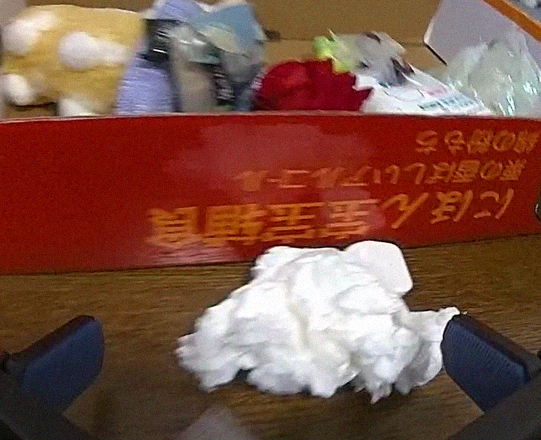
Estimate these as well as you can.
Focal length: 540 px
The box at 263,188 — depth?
About 18.3 cm.
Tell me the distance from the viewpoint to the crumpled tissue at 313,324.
About 16.0 cm.
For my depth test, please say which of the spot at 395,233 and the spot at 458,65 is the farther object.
The spot at 458,65.
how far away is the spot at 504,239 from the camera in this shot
About 24.3 cm.
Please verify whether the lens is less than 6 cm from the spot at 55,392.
Nope.
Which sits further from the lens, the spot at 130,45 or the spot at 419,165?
The spot at 130,45.
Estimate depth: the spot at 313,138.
About 17.2 cm.
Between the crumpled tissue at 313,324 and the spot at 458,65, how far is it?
About 19.1 cm.
